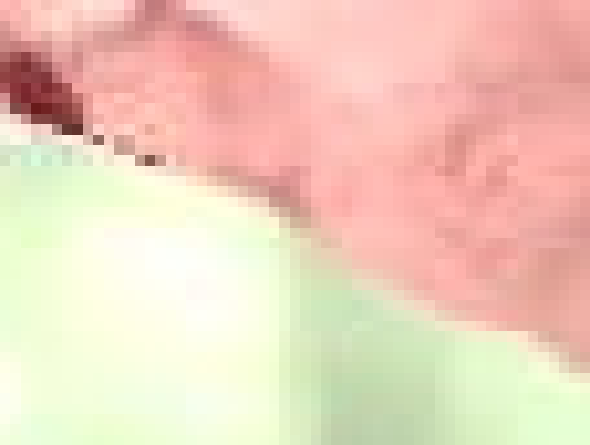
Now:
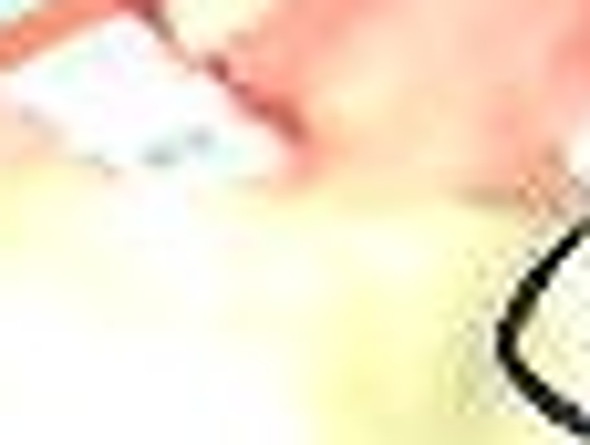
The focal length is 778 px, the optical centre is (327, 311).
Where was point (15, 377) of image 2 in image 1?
out of view
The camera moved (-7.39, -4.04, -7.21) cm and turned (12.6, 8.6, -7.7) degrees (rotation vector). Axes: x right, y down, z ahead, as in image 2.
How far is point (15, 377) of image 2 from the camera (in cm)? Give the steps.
Same point in image 1: out of view, so can't triangulate
Depth ≈ 38.2 cm
